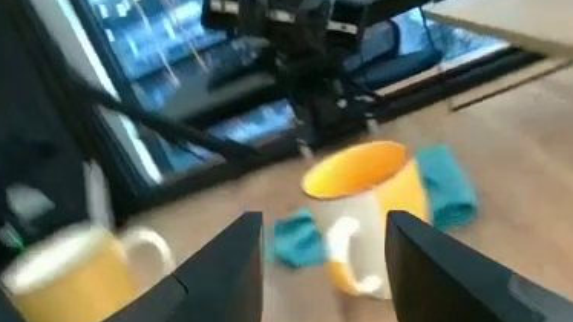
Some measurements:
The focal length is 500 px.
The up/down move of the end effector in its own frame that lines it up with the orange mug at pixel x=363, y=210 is 105 mm down.
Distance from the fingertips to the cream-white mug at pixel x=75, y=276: 341 mm.
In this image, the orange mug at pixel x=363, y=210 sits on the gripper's right.
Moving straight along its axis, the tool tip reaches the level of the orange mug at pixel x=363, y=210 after 207 mm.
